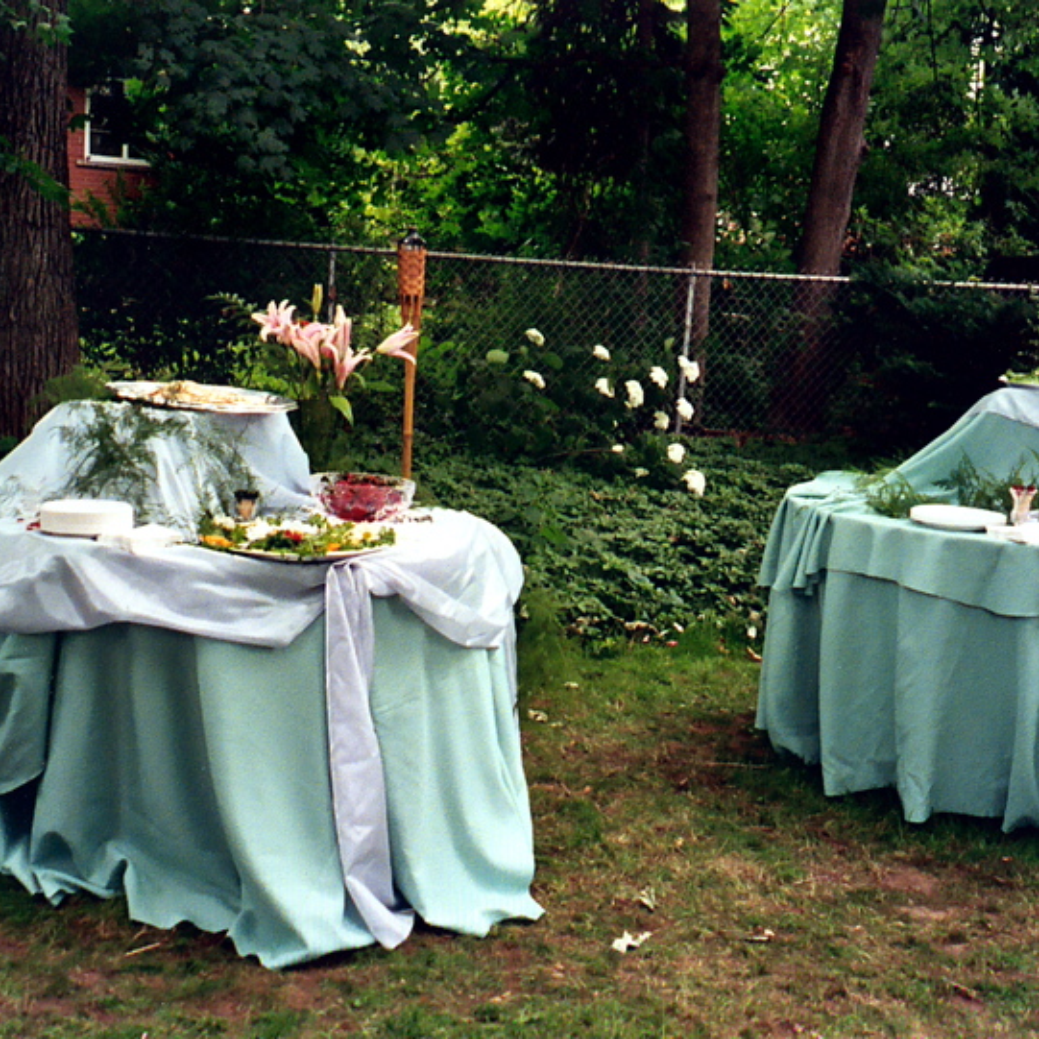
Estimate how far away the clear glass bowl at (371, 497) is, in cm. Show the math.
Endpoints: (318, 491), (415, 491)
Actual size: about 26.2 cm
Size in pixels = 415 - 318 = 97 px
Focal length: about 1420 px
Depth = focal length * actual size / size in pixels = 1420 * 26.2 / 97 = 383.5 cm
